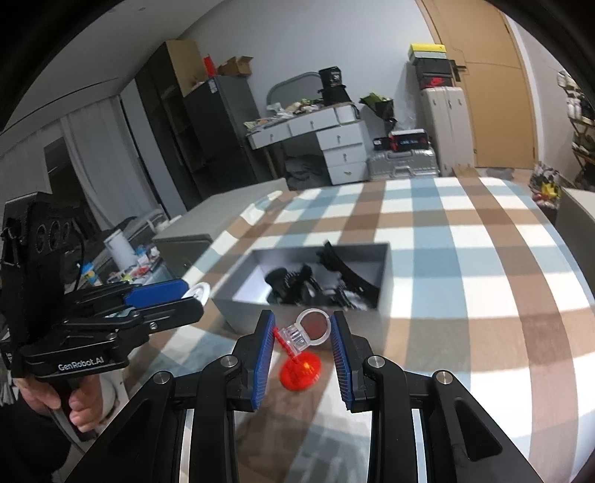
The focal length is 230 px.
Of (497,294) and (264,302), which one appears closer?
(497,294)

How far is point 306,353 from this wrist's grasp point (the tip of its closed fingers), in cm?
10.2

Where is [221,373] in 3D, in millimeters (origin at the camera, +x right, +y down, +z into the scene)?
(-29, 41, 70)

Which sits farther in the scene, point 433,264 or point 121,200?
point 121,200

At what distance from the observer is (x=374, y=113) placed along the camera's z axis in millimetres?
1631

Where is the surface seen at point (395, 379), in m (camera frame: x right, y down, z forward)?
(0.032, 0.042, 0.066)

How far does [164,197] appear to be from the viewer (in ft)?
8.92

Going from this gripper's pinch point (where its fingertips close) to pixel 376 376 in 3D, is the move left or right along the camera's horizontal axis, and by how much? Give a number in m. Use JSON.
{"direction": "right", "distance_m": 0.025}

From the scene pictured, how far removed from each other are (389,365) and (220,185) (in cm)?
245.1

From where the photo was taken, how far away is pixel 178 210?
9.123ft

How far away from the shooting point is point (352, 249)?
0.25 m

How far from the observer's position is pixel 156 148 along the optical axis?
2256 millimetres

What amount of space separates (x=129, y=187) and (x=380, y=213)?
3.47 meters

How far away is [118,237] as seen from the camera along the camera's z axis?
0.94 meters

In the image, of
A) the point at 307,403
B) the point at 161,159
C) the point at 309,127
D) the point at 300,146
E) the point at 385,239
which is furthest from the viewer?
the point at 161,159

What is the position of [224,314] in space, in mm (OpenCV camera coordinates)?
(-93, 66, 253)

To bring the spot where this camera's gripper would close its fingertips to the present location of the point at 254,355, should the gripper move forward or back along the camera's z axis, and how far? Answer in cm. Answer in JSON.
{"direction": "back", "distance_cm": 4.7}

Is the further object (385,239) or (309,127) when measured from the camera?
(309,127)

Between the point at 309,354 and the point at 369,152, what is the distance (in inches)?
62.09

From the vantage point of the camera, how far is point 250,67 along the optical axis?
1725mm

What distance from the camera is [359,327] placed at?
176 mm

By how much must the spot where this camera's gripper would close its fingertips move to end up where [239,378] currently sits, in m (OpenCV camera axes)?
(-0.024, 0.006, -0.057)

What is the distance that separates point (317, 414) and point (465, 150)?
5.707ft

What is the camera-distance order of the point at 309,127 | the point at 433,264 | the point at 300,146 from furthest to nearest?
1. the point at 300,146
2. the point at 309,127
3. the point at 433,264

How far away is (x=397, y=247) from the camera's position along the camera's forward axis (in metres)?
0.32

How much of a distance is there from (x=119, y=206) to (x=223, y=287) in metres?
3.34

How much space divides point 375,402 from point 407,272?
0.24 meters
